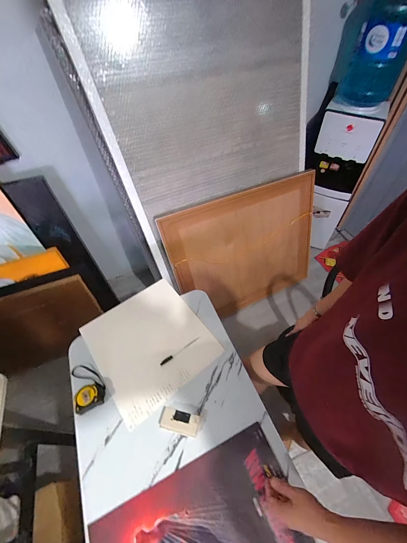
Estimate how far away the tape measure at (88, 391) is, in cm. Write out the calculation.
Endpoints: (82, 364), (82, 414)
True size: about 14.9 cm
Apparent size = 414 - 364 = 50 px
Focal length: about 240 px
Depth = focal length * true size / apparent size = 240 * 14.9 / 50 = 71.5 cm
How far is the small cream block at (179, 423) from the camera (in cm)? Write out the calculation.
Endpoints: (160, 416), (199, 427)
True size: about 11.4 cm
Apparent size = sqrt((199 - 160)^2 + (427 - 416)^2) = 41 px
Depth = focal length * true size / apparent size = 240 * 11.4 / 41 = 66.7 cm
